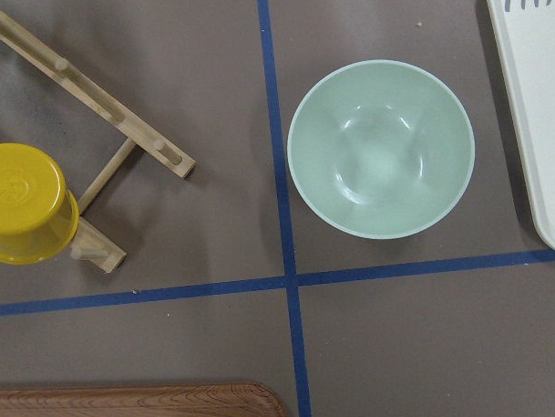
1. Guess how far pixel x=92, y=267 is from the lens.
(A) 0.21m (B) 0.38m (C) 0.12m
B
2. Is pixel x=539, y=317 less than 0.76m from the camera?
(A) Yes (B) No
A
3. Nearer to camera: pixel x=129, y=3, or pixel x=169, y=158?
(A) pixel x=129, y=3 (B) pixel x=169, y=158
B
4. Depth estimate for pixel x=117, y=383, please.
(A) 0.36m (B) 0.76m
A
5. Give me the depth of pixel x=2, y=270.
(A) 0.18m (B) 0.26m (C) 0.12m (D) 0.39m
D
